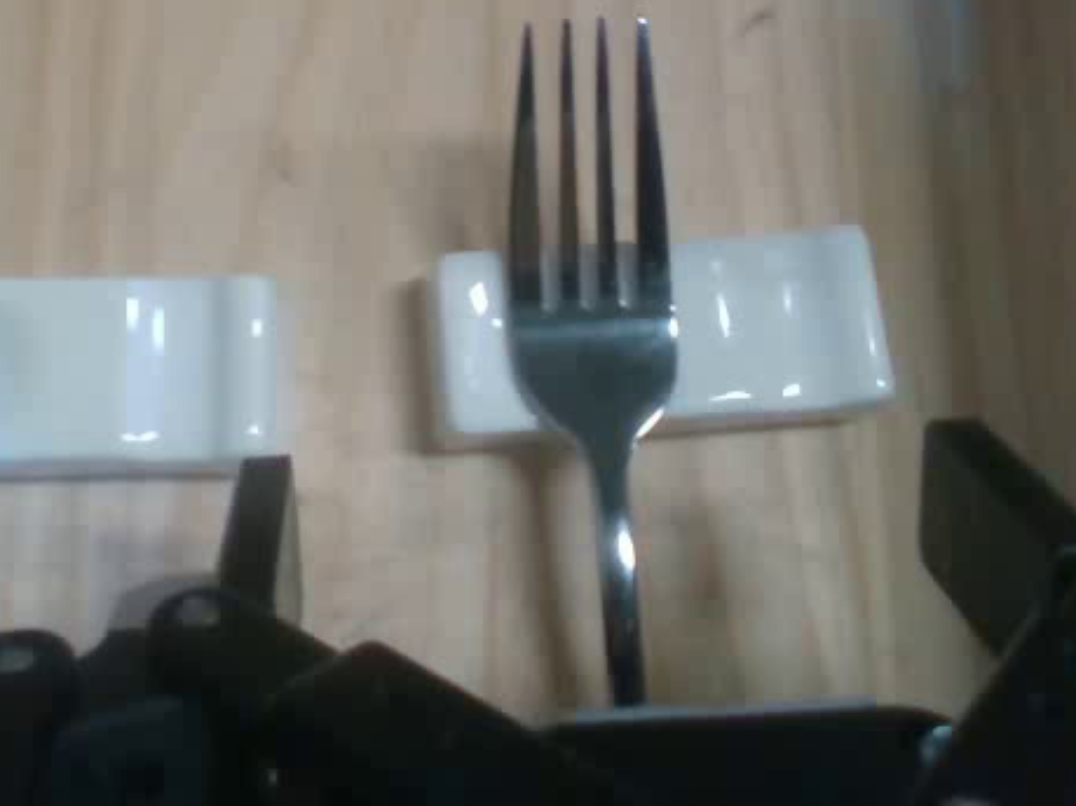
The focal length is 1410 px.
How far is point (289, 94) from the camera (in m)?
0.261
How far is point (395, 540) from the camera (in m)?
0.242
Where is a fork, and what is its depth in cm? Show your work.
Pixel: (594, 359)
Opposite edges: (515, 365), (677, 360)
Size in pixels = √((677 - 515)² + (365 - 360)²) = 162 px
True size ≈ 2.6 cm
Depth = focal length × true size / size in pixels = 1410 × 2.6 / 162 = 22.6 cm
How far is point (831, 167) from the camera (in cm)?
25.8
